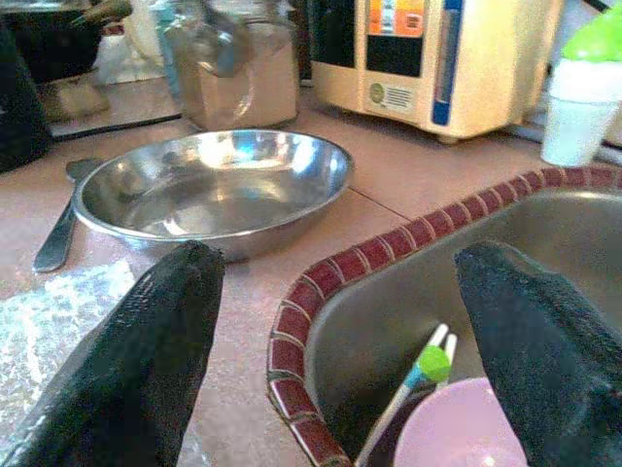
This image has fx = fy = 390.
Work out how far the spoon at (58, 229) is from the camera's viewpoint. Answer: Looking through the camera, the spoon at (58, 229) is about 264 millimeters away.
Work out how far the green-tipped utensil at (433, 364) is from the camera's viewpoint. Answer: Looking through the camera, the green-tipped utensil at (433, 364) is about 286 millimeters away.
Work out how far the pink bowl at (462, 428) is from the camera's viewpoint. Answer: Looking through the camera, the pink bowl at (462, 428) is about 242 millimeters away.
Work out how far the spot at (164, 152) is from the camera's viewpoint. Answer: Looking through the camera, the spot at (164, 152) is about 308 millimeters away.
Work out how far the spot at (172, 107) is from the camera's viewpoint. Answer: Looking through the camera, the spot at (172, 107) is about 572 millimeters away.
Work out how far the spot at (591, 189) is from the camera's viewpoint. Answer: Looking through the camera, the spot at (591, 189) is about 311 millimeters away.
